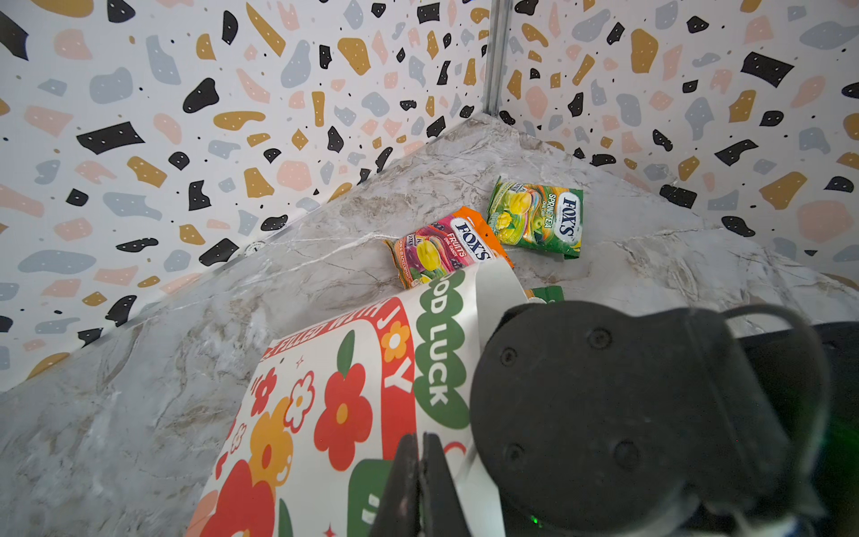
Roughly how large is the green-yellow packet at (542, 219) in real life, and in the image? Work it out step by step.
Actual size: about 14.1 cm
Edge pixels: (488, 212), (581, 225)
Size in pixels = sqrt((581 - 488)^2 + (225 - 212)^2) = 94 px
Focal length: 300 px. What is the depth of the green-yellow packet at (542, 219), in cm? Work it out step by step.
Depth = focal length * actual size / size in pixels = 300 * 14.1 / 94 = 45.0 cm
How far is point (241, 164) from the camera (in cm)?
46.2
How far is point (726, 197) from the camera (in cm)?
51.1
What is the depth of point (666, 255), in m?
0.457
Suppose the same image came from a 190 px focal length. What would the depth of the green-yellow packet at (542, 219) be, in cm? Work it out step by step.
Depth = focal length * actual size / size in pixels = 190 * 14.1 / 94 = 28.5 cm
